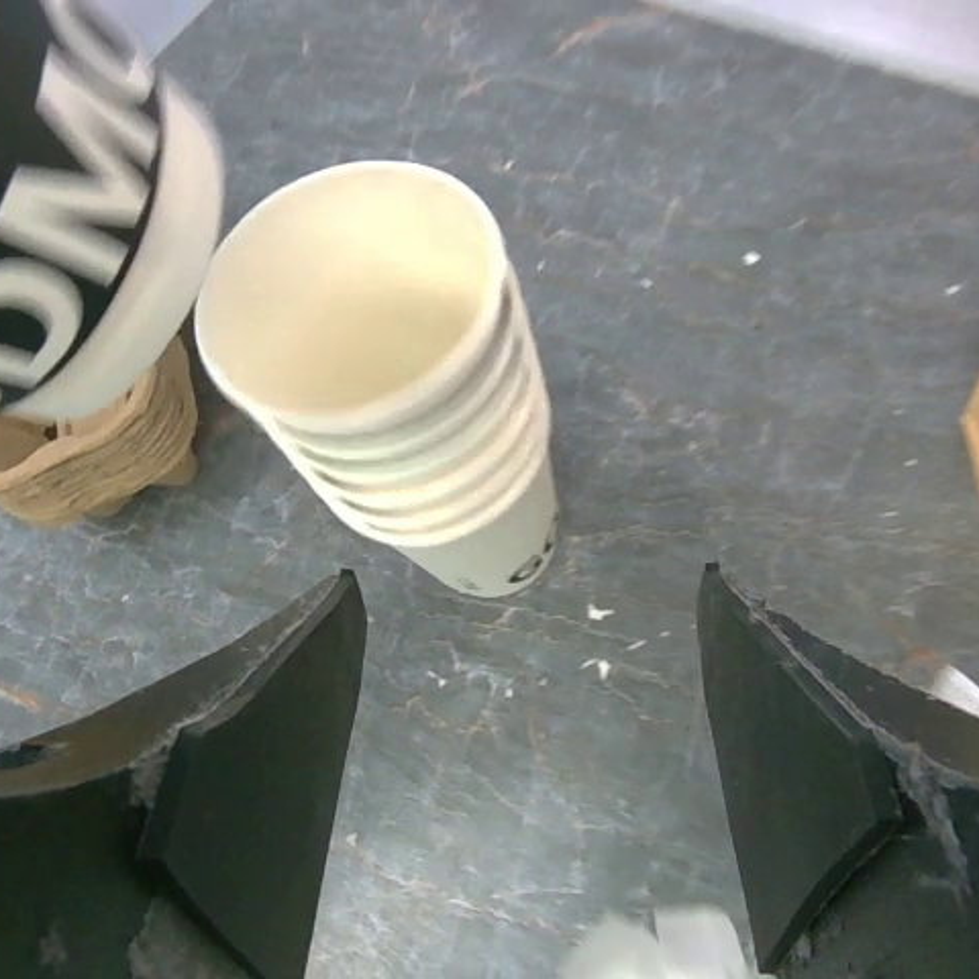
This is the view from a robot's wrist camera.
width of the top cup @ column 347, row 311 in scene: 85 millimeters
